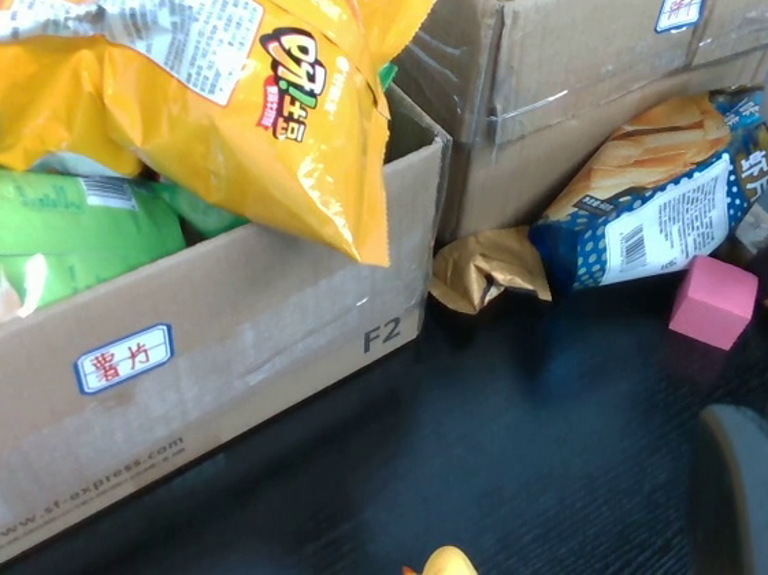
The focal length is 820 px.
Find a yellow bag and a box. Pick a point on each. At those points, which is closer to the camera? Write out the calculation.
Yellow bag: pixel (269, 23), depth: about 31.8 cm
Box: pixel (226, 331), depth: about 37.4 cm
Compare the depths: 31.8 < 37.4
Closer to the camera: yellow bag
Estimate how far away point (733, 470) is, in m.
0.093
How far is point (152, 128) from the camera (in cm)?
32.5
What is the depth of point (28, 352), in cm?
30.8
